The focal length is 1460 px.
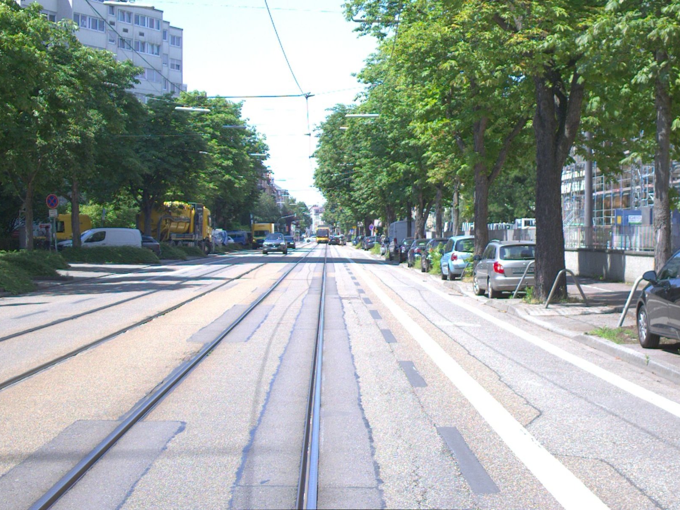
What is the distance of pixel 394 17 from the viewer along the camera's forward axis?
4351 cm

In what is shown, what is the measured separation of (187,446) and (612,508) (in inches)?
133

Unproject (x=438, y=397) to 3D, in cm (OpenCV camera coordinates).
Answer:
(91, 130, 1343)

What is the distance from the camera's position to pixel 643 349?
19354 mm

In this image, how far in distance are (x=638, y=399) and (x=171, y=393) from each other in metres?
4.51

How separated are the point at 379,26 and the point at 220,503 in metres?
37.1

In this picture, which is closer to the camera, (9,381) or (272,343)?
(9,381)

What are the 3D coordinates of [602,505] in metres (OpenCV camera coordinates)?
(1.47, 1.40, 8.18)

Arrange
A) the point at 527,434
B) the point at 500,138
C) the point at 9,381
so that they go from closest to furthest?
the point at 527,434 → the point at 9,381 → the point at 500,138

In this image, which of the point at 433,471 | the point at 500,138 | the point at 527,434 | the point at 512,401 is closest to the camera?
the point at 433,471

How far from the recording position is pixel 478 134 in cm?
4718

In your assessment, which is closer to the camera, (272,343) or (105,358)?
(105,358)

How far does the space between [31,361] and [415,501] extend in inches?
381

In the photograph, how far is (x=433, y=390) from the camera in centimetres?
1396

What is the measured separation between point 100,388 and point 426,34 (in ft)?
97.9

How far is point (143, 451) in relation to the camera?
395 inches

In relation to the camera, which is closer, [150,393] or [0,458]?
[0,458]

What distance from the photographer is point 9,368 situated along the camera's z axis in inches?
629

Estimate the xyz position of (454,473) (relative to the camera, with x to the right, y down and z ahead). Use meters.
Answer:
(0.72, 1.37, 9.18)

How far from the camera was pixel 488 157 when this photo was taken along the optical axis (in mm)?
44964

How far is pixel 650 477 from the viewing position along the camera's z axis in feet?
30.4

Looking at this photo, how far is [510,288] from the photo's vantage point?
36654 millimetres

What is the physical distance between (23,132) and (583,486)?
40.9 m
